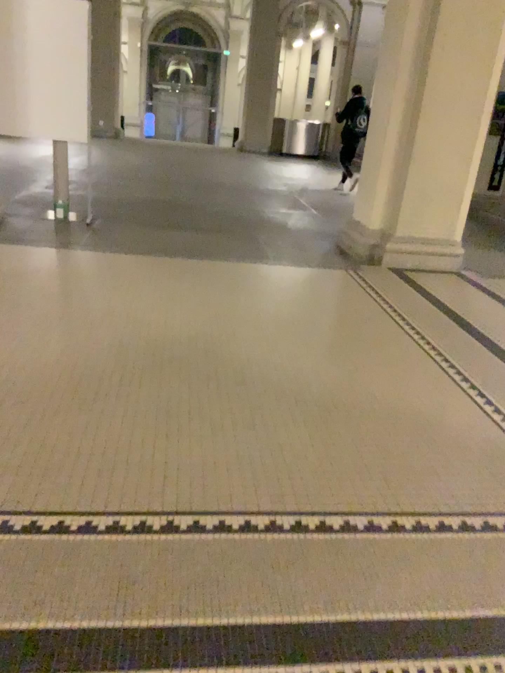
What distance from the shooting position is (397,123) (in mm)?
4863

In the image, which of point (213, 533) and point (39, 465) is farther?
point (39, 465)

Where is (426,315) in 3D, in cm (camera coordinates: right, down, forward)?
(120, -9, 388)

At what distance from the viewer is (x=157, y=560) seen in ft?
5.21

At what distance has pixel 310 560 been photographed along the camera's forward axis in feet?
5.40

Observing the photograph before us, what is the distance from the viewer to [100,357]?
2.73m

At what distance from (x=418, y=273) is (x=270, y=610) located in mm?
3973

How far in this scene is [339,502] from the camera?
6.23 feet

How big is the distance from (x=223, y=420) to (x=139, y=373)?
541mm

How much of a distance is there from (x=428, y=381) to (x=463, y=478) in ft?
2.75

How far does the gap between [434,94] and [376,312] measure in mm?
2113

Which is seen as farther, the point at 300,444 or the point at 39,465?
the point at 300,444

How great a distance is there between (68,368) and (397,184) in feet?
11.5

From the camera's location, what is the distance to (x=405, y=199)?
16.3 ft

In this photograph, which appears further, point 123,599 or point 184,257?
point 184,257

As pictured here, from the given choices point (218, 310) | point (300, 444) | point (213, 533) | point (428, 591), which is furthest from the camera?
point (218, 310)

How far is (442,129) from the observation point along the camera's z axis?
15.6 feet

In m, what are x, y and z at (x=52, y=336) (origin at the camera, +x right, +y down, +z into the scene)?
(-1.02, 0.04, 2.90)

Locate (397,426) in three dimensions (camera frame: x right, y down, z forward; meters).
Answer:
(0.63, 0.42, 2.42)

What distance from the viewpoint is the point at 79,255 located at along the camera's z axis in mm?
4336

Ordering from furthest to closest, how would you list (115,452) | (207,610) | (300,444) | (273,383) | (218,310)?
(218,310), (273,383), (300,444), (115,452), (207,610)

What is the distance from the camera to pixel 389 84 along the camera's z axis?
4859 mm

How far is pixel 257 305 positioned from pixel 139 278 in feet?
2.86
